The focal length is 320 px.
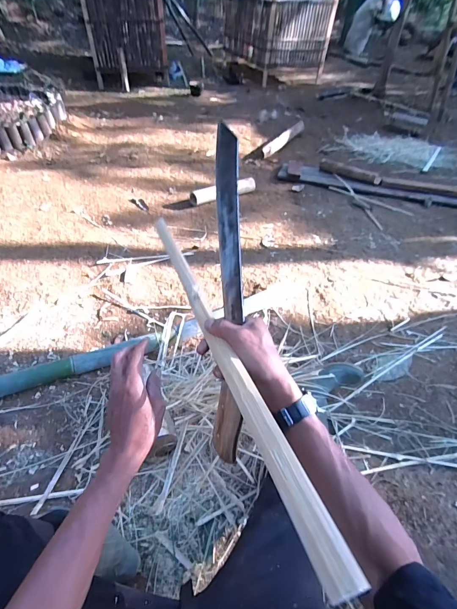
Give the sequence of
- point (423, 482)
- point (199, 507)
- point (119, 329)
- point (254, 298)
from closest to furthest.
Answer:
point (199, 507)
point (423, 482)
point (119, 329)
point (254, 298)

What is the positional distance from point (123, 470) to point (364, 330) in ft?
4.17

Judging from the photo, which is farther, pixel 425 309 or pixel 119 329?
pixel 425 309

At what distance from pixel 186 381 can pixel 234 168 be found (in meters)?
0.73

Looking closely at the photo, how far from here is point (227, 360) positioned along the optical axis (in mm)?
364

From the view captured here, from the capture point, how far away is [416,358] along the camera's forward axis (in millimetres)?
1298

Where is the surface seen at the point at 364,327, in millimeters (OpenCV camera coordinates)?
(580, 109, 1416)

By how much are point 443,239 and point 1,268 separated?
2546mm

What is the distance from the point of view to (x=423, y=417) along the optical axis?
3.535ft

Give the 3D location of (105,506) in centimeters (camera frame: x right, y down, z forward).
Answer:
(-13.3, 21.9, 31.6)

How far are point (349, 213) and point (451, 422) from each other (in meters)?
1.59

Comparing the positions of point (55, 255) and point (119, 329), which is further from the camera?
point (55, 255)

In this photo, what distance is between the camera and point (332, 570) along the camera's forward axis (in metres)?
0.19

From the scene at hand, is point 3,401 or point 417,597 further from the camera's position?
point 3,401

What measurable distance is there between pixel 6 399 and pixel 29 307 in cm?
50.2

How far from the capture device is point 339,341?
4.342 feet

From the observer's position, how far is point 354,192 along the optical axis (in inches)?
101.51

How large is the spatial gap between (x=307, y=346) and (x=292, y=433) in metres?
0.98

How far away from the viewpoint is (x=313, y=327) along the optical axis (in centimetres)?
139.9

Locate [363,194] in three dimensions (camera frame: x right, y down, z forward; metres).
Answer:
(0.992, -0.790, 2.566)

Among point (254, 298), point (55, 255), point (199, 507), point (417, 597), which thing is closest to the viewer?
point (417, 597)

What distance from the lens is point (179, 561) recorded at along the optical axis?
2.236 ft

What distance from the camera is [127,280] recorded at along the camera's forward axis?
1.56 m
